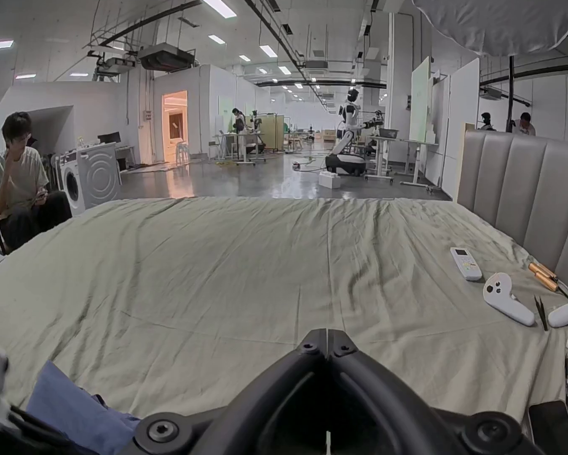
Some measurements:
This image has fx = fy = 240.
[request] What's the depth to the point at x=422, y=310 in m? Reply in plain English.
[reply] Around 0.36 metres.
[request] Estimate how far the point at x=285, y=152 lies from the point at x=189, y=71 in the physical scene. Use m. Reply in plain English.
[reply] approx 3.98 metres
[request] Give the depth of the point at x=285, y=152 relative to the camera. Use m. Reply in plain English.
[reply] About 6.60 metres from the camera.
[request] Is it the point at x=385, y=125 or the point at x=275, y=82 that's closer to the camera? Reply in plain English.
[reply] That's the point at x=385, y=125.
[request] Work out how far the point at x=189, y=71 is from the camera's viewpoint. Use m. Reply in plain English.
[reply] 6.02 metres.
